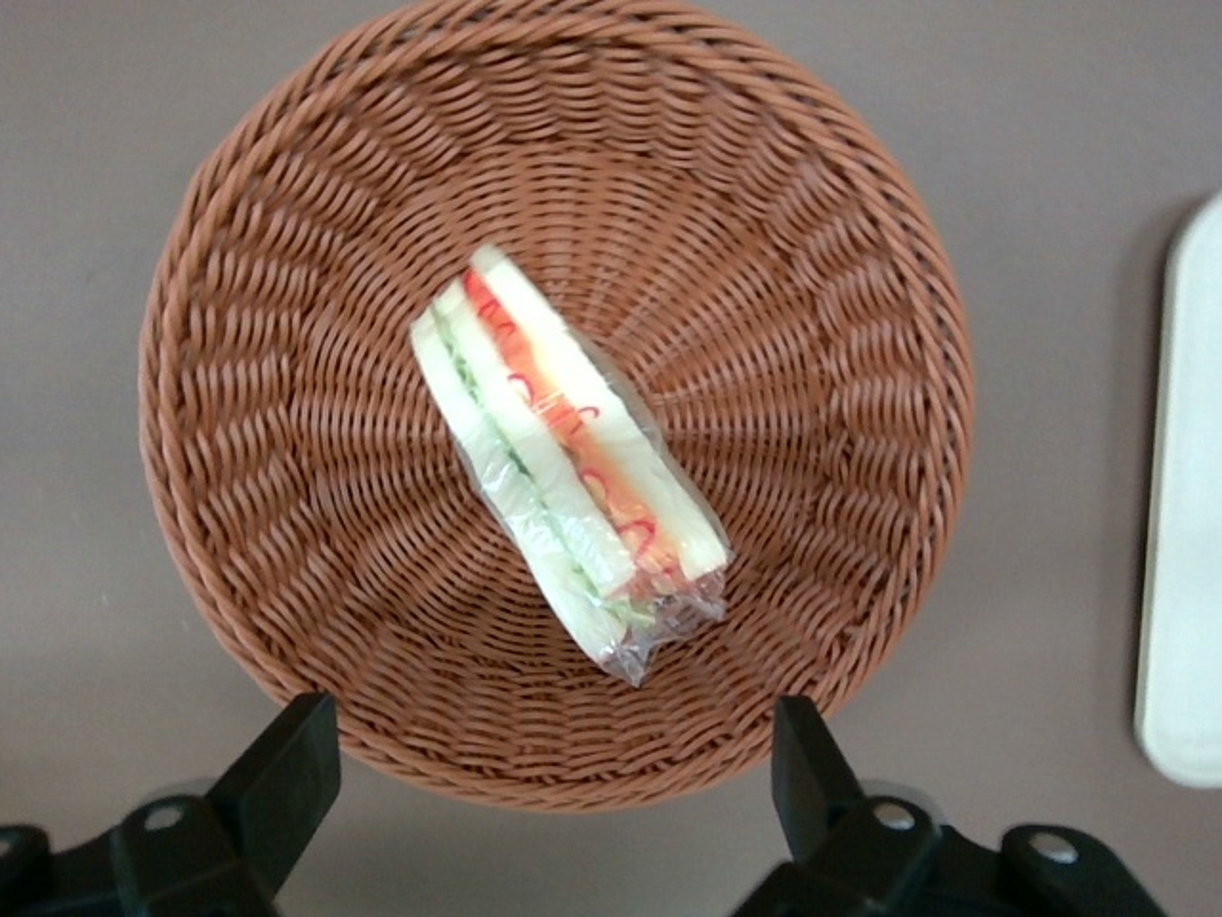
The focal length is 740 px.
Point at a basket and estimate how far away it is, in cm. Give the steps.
Location: (289, 249)
Edge pixels: (140, 405), (972, 405)
Apparent size = 972 − 140 = 832 px
Actual size ≈ 29.0 cm
Depth = focal length × actual size / apparent size = 740 × 29.0 / 832 = 25.8 cm
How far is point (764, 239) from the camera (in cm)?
28.7
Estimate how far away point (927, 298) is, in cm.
24.7
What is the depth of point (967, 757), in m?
0.348
